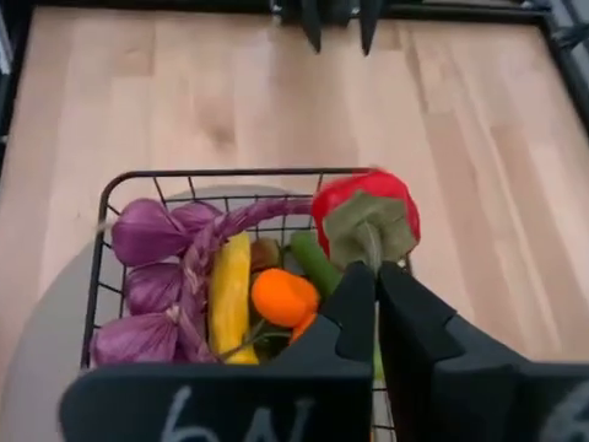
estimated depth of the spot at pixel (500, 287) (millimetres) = 428
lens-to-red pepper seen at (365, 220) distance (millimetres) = 118
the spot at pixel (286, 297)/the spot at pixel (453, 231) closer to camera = spot at pixel (286, 297)
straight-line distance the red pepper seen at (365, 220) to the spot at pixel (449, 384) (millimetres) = 70
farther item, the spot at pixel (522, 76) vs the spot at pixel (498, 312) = spot at pixel (522, 76)
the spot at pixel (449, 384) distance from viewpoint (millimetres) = 52
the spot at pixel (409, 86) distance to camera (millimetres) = 536
